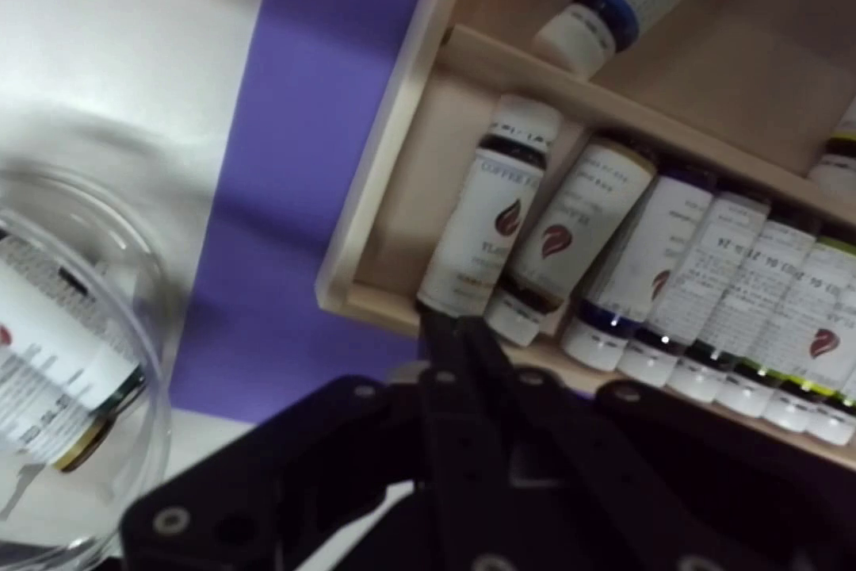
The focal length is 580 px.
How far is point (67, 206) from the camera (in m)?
0.195
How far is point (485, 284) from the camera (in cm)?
20.2
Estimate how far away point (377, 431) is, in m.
0.119
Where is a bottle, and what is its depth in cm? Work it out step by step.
Pixel: (509, 165)
Opposite edges: (461, 195), (523, 221)
Span in pixels = √((523 − 461)² + (221 − 195)²) = 67 px
True span ≈ 2.3 cm
Distance from the camera = focal length × true span ÷ span in pixels = 580 × 2.3 ÷ 67 = 19.9 cm
